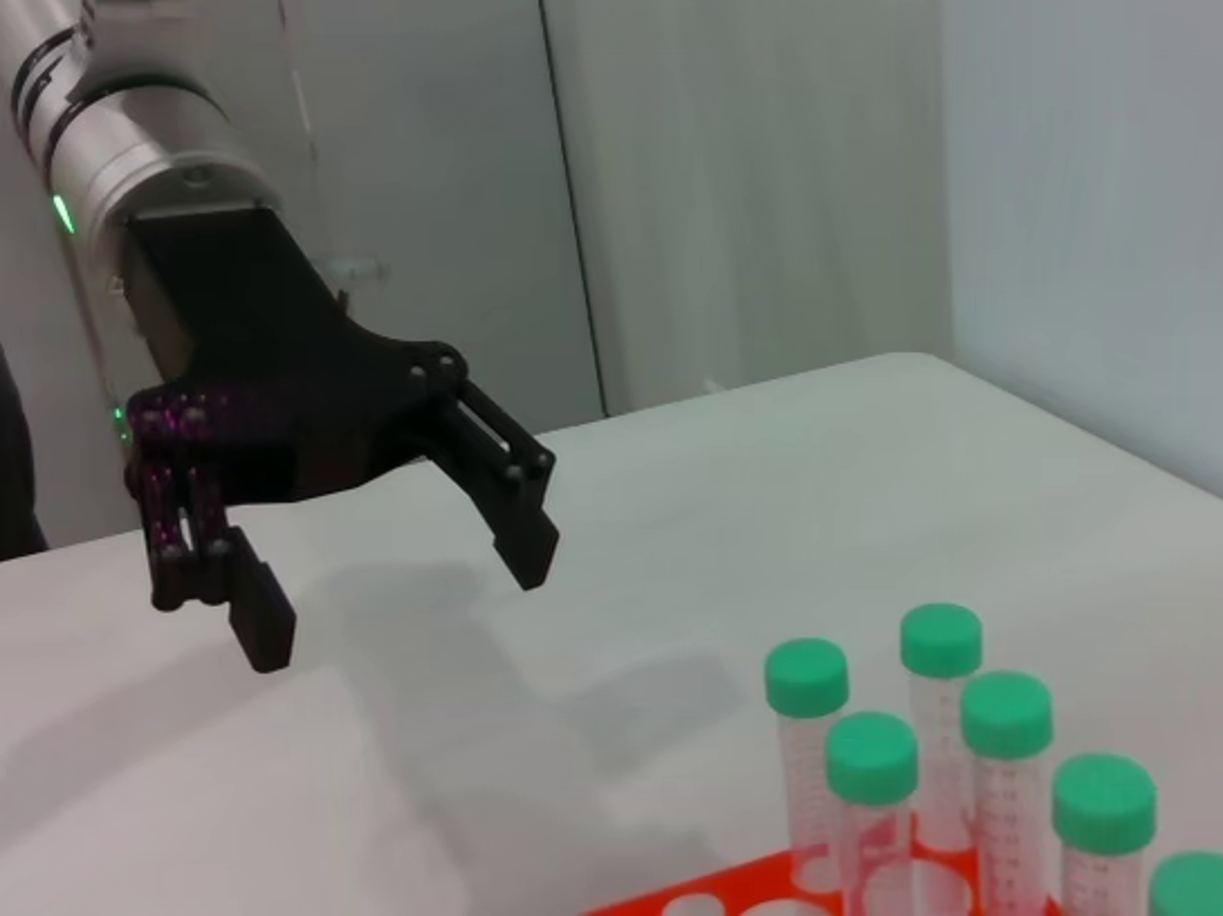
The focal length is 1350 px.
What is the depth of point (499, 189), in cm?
186.8
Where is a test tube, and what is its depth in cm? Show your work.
Position in the image: (1105, 793)
Opposite edges: (1060, 835), (1154, 835)
Apparent size = 1154 − 1060 = 94 px
Real size ≈ 1.9 cm
Distance = focal length × real size ÷ apparent size = 1350 × 1.9 ÷ 94 = 27.3 cm
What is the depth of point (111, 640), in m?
0.68
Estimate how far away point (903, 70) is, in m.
1.05
